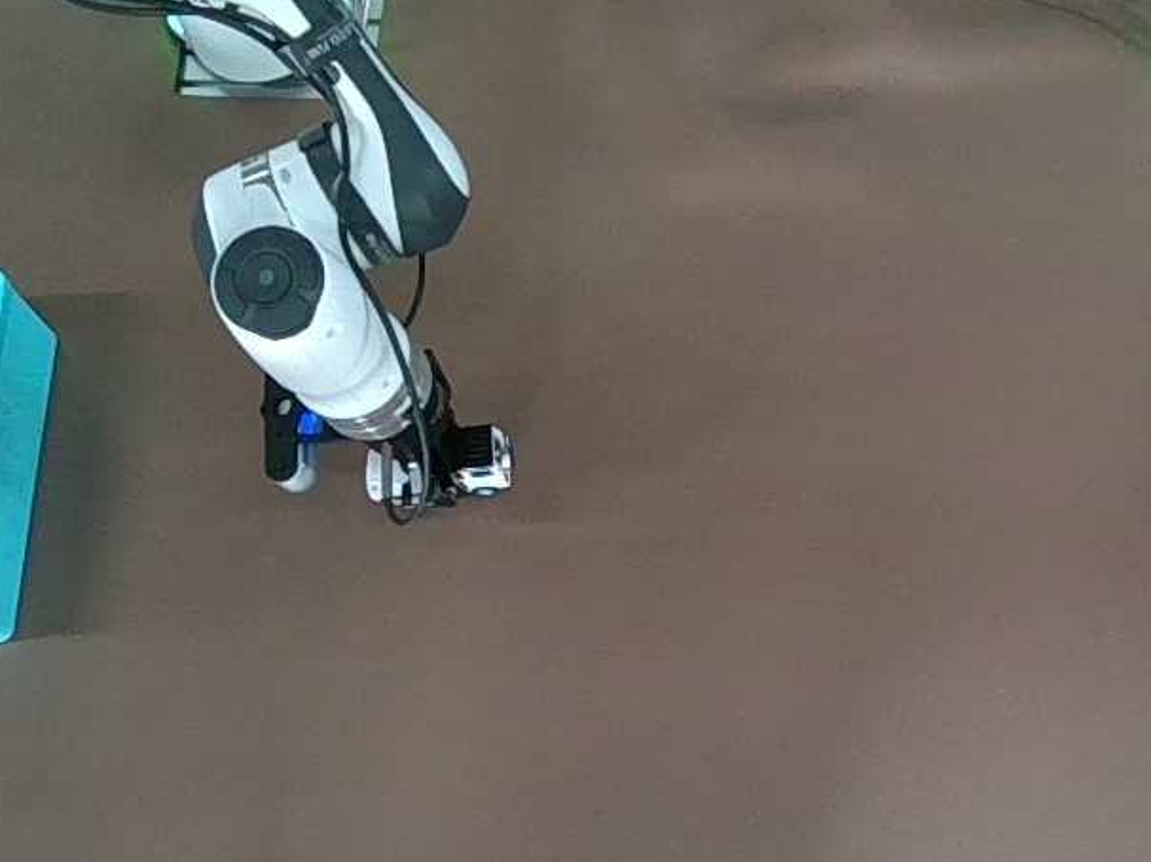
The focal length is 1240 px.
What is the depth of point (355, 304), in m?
0.785
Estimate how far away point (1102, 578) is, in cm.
109.0
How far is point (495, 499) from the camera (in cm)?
110.5
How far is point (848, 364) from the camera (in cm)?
115.8
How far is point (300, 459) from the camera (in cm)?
92.9
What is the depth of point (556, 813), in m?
1.023
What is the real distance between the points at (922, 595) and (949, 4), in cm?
62.2
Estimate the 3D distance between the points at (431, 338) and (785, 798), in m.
0.540
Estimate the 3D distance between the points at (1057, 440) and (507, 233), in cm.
56.1
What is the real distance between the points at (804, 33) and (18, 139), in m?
0.797
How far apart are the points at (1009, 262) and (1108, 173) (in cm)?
14.7
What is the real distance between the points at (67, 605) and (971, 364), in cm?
83.7
